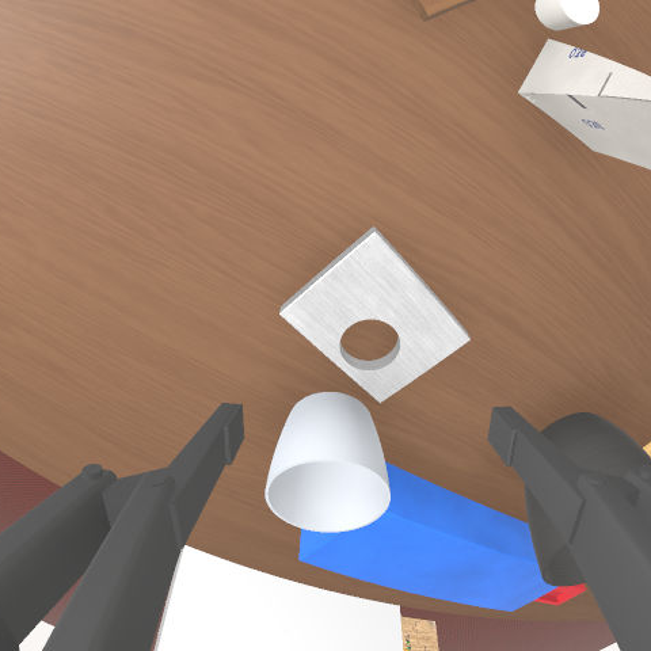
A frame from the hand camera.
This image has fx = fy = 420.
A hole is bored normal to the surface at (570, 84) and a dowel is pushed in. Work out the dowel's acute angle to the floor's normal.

Approx. 90°.

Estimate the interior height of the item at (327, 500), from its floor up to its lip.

Approx. 5 cm.

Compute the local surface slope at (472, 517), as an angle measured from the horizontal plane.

Approx. 90°.

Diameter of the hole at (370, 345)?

Approx. 3 cm.

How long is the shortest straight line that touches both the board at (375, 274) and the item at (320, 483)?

Approx. 1 cm.

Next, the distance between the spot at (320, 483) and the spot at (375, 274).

Approx. 13 cm.

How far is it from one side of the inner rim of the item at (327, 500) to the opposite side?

Approx. 6 cm.

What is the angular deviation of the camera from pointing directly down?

Approx. 30°.

